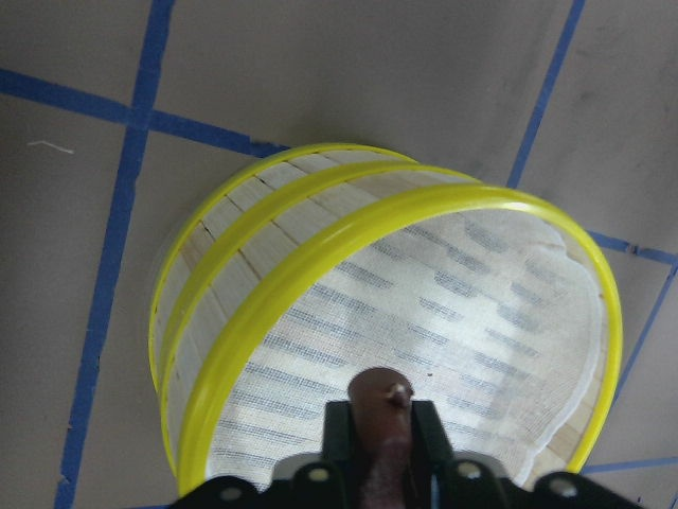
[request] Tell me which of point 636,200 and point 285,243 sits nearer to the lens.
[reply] That would be point 285,243.
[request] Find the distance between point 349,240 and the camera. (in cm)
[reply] About 17.0 centimeters from the camera.
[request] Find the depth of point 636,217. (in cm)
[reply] Somewhere near 41.6 centimeters.
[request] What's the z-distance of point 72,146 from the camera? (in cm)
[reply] I'd estimate 22.7 centimeters.
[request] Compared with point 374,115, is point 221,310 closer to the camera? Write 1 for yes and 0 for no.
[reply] 1
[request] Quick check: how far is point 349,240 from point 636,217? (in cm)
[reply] roughly 35.0 centimeters
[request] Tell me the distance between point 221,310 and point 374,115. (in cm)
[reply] approx 16.0 centimeters
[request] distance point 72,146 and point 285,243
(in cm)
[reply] Looks like 12.2 centimeters.
